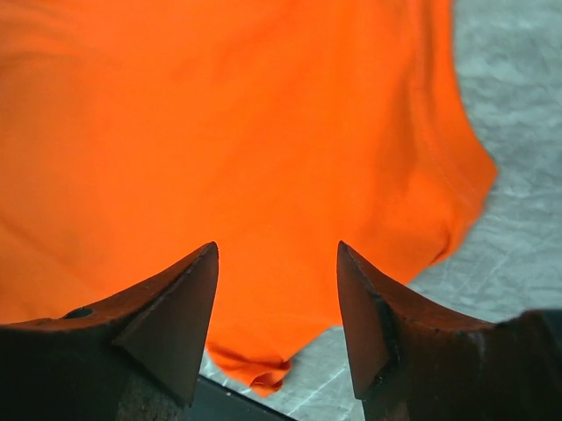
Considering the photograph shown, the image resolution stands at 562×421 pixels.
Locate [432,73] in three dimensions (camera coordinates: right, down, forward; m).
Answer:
(0.094, -0.088, 0.222)

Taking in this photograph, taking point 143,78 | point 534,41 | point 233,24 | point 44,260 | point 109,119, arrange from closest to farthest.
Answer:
point 534,41 < point 233,24 < point 143,78 < point 109,119 < point 44,260

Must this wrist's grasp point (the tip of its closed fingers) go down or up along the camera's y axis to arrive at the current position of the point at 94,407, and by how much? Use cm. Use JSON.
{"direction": "down", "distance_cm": 1.8}

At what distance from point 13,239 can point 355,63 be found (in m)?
0.44

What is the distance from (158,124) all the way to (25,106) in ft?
0.53

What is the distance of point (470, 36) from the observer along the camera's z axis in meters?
0.21

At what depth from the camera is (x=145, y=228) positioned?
0.34m

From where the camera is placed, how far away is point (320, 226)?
0.27 metres

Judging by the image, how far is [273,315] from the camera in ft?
1.03

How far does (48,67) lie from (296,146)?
251 millimetres

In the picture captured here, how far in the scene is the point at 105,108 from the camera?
12.23 inches

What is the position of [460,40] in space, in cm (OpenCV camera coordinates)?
(10.7, -10.5, 21.3)

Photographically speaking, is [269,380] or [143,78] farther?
[269,380]

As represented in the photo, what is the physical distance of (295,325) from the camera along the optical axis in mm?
310

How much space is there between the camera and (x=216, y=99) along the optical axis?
27.4cm

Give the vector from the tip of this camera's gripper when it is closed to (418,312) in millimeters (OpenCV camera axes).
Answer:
(34, 4, -74)

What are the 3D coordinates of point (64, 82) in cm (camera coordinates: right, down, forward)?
(-20.8, -11.7, 31.8)

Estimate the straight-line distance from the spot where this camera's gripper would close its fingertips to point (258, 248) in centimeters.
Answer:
15.4

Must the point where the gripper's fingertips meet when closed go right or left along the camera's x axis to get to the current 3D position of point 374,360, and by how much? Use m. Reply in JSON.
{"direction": "right", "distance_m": 0.026}

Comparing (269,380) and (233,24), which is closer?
(233,24)

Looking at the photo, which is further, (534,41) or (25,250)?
(25,250)

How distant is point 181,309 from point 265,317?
230mm

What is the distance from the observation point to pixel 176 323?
9.5 centimetres

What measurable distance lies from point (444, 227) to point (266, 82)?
0.17 m

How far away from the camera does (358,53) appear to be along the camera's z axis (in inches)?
9.11

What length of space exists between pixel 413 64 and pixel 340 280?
0.535 ft

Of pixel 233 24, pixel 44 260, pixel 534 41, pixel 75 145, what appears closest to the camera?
pixel 534 41
